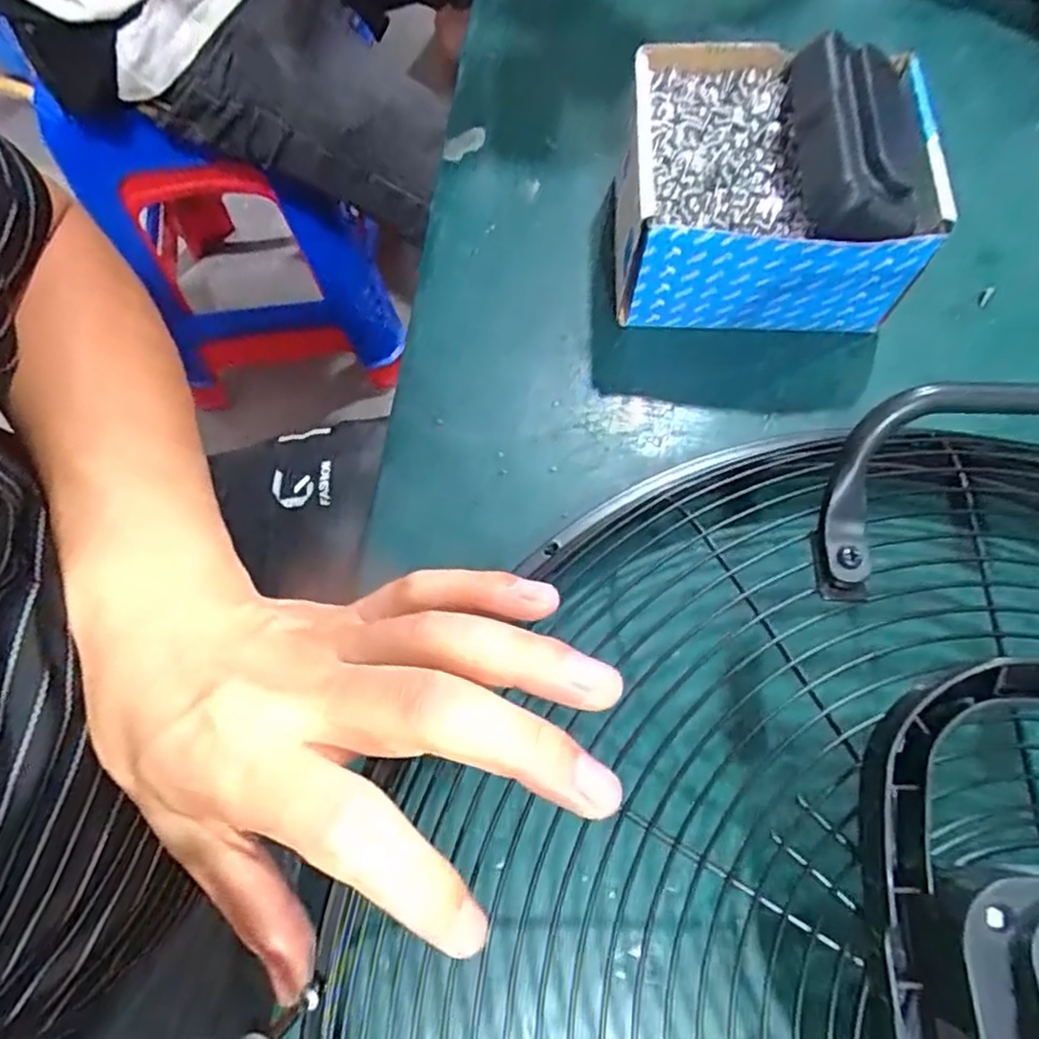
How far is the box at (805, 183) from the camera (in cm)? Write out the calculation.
Edges: (613, 187), (952, 187)
Real size ≈ 16.1 cm
Size in the image = 952 − 613 = 339 px
Focal length ≈ 700 px
Distance from the camera = focal length × real size ÷ size in the image = 700 × 16.1 ÷ 339 = 33.2 cm
